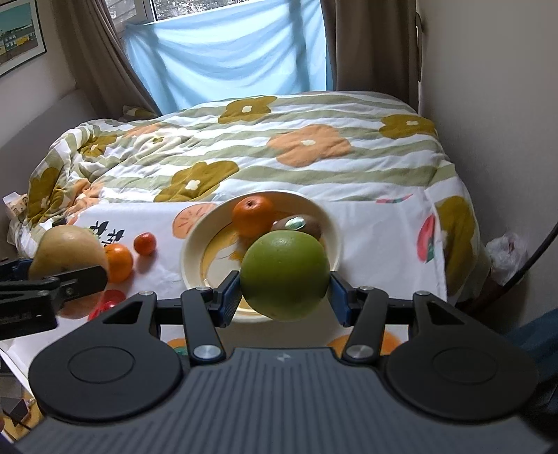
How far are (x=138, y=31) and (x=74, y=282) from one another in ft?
6.11

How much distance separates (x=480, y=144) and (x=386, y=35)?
2.583 ft

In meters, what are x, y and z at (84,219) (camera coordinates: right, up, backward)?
(-0.442, -0.012, -0.460)

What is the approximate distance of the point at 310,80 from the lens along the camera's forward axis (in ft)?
4.78

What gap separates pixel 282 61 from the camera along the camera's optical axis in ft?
4.54

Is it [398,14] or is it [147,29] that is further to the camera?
[147,29]

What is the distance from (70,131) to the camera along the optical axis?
93.7 centimetres

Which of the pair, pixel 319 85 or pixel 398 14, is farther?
pixel 319 85

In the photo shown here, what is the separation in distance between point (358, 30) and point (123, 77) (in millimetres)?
1498

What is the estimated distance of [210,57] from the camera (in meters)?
1.38

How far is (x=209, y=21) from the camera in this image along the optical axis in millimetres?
1210

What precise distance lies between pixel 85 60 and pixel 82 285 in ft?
6.49

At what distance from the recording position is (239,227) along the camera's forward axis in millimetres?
340

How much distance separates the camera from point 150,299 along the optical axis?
83 mm

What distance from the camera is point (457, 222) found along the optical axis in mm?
515

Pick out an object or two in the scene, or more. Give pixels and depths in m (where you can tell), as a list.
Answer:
- kiwi [307, 225]
- plate [192, 244]: 0.330 m
- pear [66, 251]
- round green fruit [284, 276]: 0.116 m

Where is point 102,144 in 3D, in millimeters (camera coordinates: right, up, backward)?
(-984, 385, -1141)

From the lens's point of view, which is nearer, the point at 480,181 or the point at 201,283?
the point at 201,283
